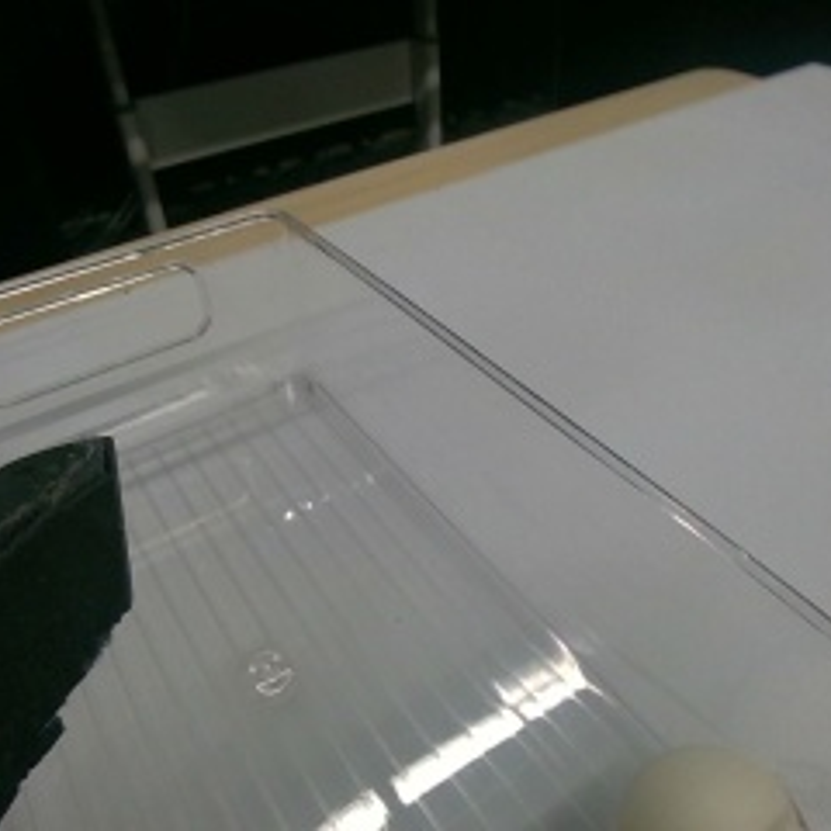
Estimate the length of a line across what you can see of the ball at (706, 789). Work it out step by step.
True size ≈ 3.2 cm
Endpoints: (628, 789), (787, 789)
Size in pixels = 787 − 628 = 159 px
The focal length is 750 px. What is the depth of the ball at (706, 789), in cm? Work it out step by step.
Distance from the camera = focal length × true size ÷ size in pixels = 750 × 3.2 ÷ 159 = 15.1 cm
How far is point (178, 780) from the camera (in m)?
0.199
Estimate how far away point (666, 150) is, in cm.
51.2
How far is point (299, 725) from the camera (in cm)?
20.9
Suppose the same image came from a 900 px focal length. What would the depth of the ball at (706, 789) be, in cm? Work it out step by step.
Distance from the camera = focal length × true size ÷ size in pixels = 900 × 3.2 ÷ 159 = 18.1 cm
